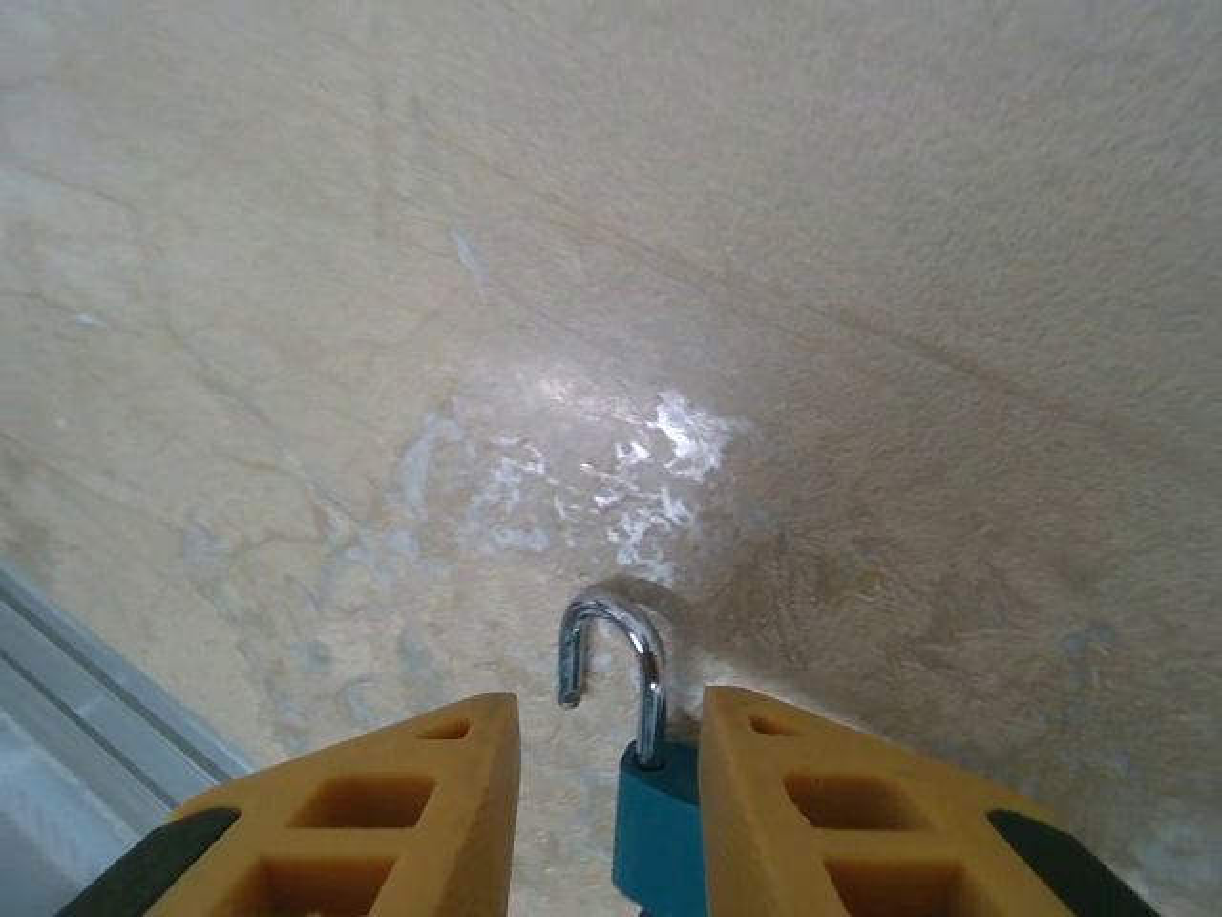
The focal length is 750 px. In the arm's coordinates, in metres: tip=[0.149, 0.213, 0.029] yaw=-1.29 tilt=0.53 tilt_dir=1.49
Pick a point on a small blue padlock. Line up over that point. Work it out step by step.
Small blue padlock: at (659, 845)
Going straight down, the gripper lands at: (669, 660)
Offset right in the picture ≈ 0.002 m
Offset up in the picture ≈ -0.025 m
Picture right, in the arm's axes = (cos(yaw), sin(yaw)) = (cos(-1.29), sin(-1.29)) = (0.277, -0.961)
Picture up, in the arm's axes = (-sin(yaw), cos(yaw)) = (0.961, 0.277)
Move = offset right × picture right + offset up × picture up = 0.002 × (0.277, -0.961) + (-0.025) × (0.961, 0.277) = (-0.023, -0.009) m
New position = tip + move = (0.149, 0.213) + (-0.023, -0.009) = (0.126, 0.204) m
Distance to move = √((-0.023)² + (-0.009)²) = 0.025 m
Already lined up (within 0.02 m)? 0.025 ≥ 0.02, so no
